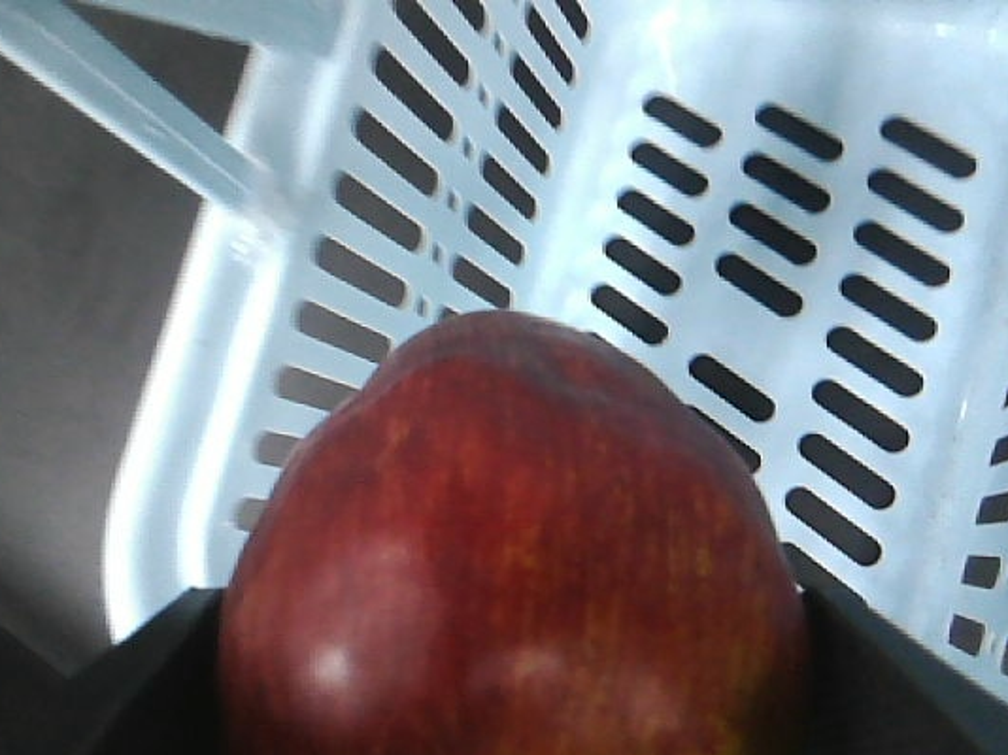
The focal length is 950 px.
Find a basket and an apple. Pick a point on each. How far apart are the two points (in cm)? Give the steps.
Basket: at (837, 212), depth ≈ 31.5 cm
Apple: at (512, 650), depth ≈ 8.5 cm
Gap in the image plane ≈ 14.1 cm
Depth gap = 31.5 − 8.5 = 23.0 cm
Total distance = √(gap in the image plane² + depth gap²) = √(14.1² + 23.0²) = 27.0 cm
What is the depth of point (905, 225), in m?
0.308
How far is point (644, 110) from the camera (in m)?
0.338
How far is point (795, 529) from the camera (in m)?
0.299
